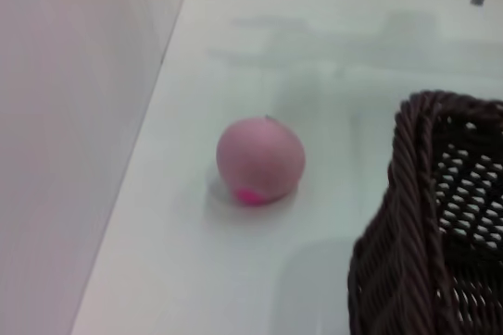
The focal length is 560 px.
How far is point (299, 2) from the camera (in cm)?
74.6
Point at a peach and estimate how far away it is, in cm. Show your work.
Location: (260, 161)
Edge pixels: (250, 118), (271, 202)
Apparent size = √((271 - 250)² + (202 - 118)²) = 87 px
Physical size ≈ 7.7 cm
Distance from the camera = focal length × physical size / apparent size = 560 × 7.7 / 87 = 49.6 cm
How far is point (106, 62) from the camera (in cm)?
49.8
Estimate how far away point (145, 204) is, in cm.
51.6
